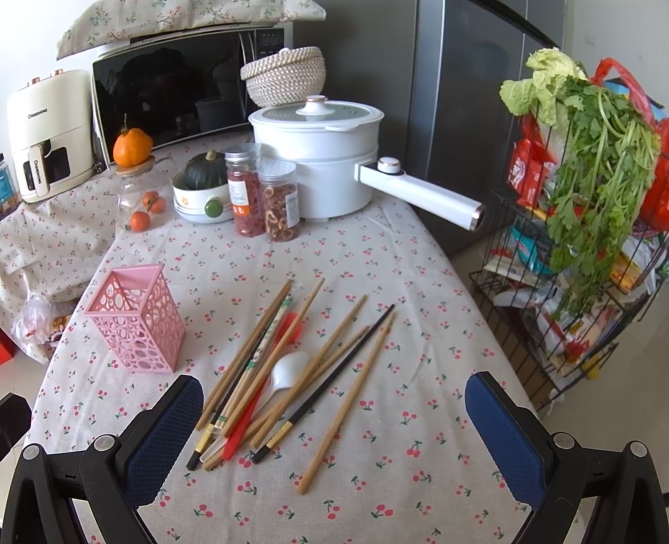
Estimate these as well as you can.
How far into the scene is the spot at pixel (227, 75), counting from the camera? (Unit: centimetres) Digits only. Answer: 57.0
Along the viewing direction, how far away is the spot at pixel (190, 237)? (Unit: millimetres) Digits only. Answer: 507
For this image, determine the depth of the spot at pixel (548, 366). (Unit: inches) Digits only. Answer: 16.5
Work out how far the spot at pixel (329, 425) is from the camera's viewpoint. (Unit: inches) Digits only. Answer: 10.8
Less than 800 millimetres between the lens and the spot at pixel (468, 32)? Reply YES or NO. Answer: YES
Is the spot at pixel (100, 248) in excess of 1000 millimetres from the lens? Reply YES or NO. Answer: NO
